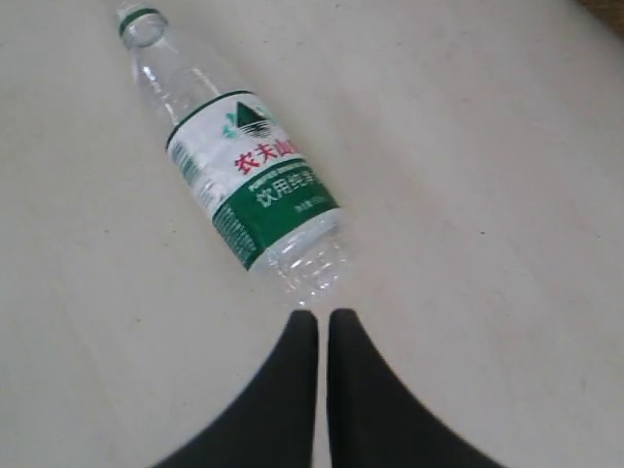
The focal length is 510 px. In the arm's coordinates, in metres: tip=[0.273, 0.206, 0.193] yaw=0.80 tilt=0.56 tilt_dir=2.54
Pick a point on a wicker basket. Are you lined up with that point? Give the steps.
Wicker basket: at (618, 6)
Where the gripper would land: (354, 324)
Gap right in the image ≈ 0.165 m
Gap up in the image ≈ 0.196 m
Image right, in the arm's axes = (cos(yaw), sin(yaw)) = (cos(0.80), sin(0.80)) = (0.697, 0.717)
Image up, in the arm's axes = (-sin(yaw), cos(yaw)) = (-0.717, 0.697)
Move = gap right × image right + gap up × image up = 0.165 × (0.697, 0.717) + 0.196 × (-0.717, 0.697) = (-0.026, 0.255) m
New position = tip + move = (0.273, 0.206) + (-0.026, 0.255) = (0.247, 0.461) m
Length of the move = √((-0.026)² + 0.255²) = 0.256 m
Lined up (within 0.02 m)? 0.256 ≥ 0.02, so no
